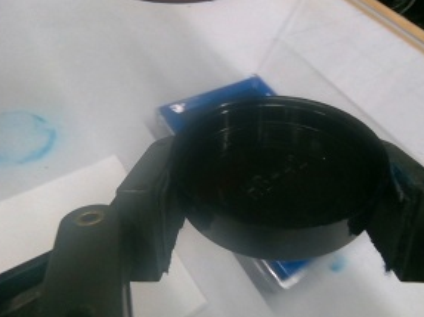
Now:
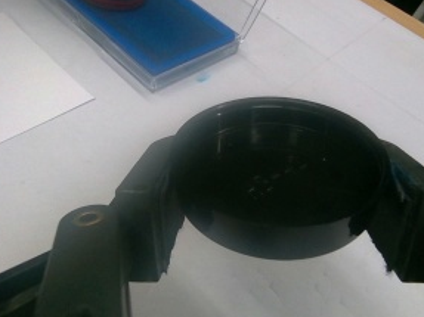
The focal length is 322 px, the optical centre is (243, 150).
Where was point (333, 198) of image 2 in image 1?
on the gripper
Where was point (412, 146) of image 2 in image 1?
out of view
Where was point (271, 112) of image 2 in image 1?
moved
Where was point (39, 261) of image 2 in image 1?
on the gripper
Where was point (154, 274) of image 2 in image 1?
on the gripper
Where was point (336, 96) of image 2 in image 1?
out of view
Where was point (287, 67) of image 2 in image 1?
out of view
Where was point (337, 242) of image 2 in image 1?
on the gripper
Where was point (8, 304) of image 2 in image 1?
on the gripper
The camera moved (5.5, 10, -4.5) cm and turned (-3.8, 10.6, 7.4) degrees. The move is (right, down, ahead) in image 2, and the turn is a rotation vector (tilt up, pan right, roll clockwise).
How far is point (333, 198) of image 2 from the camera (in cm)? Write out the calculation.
Match in image 1: it moves with the camera, so can't triangulate
Estimated depth: about 9.7 cm
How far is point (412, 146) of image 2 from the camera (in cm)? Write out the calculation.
Match in image 1: out of view, so can't triangulate
Estimated depth: about 24.6 cm
